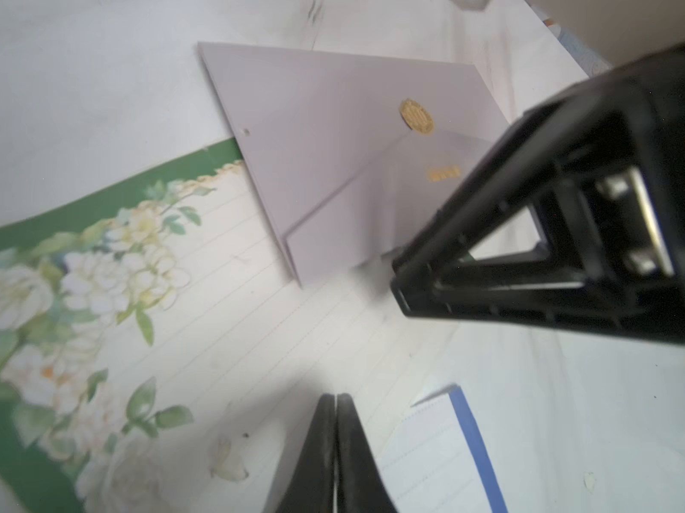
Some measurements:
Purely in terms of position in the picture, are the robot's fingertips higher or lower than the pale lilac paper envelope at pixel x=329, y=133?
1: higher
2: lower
2
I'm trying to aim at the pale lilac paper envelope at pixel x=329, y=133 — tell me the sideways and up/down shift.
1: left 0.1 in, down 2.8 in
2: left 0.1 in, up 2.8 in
2
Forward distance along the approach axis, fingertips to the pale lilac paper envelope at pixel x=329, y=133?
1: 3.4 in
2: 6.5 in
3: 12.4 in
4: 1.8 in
1
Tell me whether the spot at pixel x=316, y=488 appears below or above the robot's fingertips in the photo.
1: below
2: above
1
